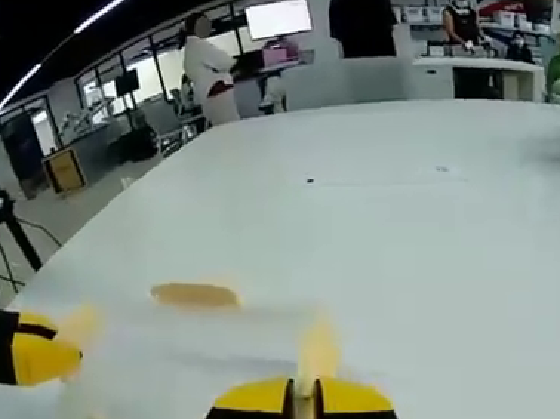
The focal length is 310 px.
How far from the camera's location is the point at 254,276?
326mm

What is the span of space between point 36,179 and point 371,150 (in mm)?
5988

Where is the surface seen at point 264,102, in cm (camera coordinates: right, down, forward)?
(-21.2, -138.4, 388.3)

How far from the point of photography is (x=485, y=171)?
1.359 ft

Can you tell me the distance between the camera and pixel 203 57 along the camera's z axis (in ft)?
6.542

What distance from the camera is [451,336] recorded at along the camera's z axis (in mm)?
198

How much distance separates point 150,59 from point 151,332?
18.298 feet

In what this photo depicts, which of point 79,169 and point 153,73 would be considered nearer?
point 79,169

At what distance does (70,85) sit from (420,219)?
21.995 feet

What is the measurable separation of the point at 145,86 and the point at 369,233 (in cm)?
563.3

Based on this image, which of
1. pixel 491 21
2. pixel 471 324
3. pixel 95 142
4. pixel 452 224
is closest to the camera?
pixel 471 324

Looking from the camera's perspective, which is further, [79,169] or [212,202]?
[79,169]

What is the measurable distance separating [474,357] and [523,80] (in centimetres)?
299.4

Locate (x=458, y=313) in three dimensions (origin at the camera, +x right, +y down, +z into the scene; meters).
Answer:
(0.146, 0.084, 0.216)

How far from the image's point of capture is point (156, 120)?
243.4 cm

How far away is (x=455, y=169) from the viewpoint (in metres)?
0.437

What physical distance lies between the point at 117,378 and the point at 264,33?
9.087 ft

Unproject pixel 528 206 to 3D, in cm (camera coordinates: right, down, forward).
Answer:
(31.7, -0.8, 30.8)

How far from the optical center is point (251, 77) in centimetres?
369.2

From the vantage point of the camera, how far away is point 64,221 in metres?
2.778

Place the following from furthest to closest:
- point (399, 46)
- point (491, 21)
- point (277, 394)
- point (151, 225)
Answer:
point (491, 21), point (399, 46), point (151, 225), point (277, 394)

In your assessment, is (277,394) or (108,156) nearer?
(277,394)

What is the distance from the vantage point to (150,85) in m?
4.842
